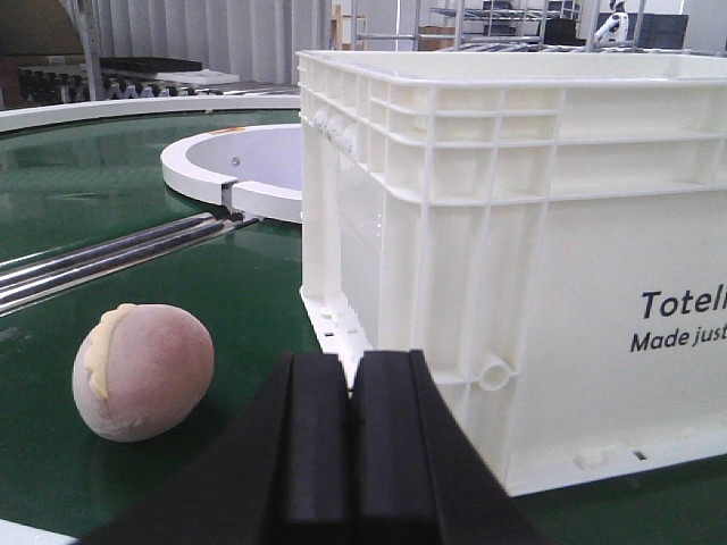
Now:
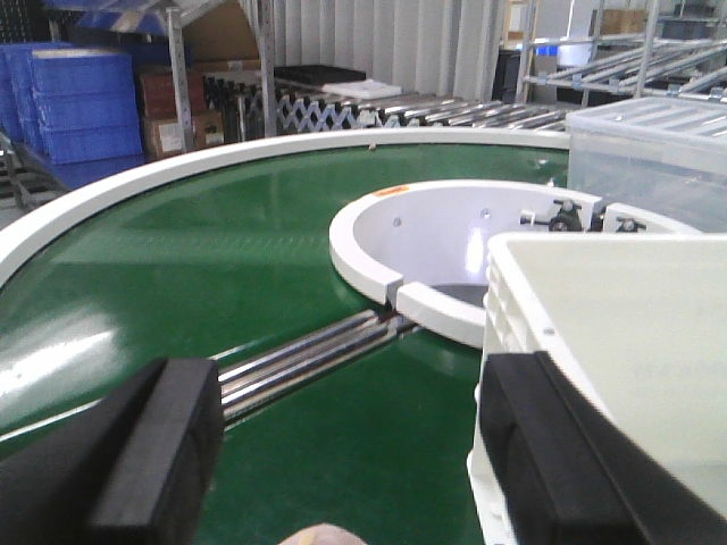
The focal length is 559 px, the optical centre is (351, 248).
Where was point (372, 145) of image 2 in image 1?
[208, 110]
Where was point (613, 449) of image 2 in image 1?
on the gripper
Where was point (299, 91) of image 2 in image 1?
[130, 79]
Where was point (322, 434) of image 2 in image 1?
[152, 294]
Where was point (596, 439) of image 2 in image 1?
on the gripper
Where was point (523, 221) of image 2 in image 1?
hidden
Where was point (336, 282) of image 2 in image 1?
[170, 197]
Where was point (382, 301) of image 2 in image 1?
[218, 202]
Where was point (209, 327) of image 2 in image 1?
[21, 234]
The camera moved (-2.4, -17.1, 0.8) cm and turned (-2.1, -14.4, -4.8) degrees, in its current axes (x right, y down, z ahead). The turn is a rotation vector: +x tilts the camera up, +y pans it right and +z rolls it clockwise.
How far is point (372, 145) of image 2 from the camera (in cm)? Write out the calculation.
Same point in image 1: (208, 110)
Lens distortion: small
With the camera's turn undone = (208, 110) rotated by (2.1, 14.4, 4.8) degrees = (363, 87)
Parallax in y = 87 − 145 = -58 px
Pixels from centre = 87 − 248 = -161 px
Depth = (focal length × move down − pixels from centre × move ahead) ÷ parallax = (559 × (-17.1) − (-161) × 0.8) ÷ (-58) = (-9558.9 − (-128.8)) ÷ (-58) = -9430.1 ÷ (-58) = 162.6 cm
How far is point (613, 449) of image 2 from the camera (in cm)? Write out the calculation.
Same point in image 1: it moves with the camera, so can't triangulate
Depth ≈ 8.8 cm
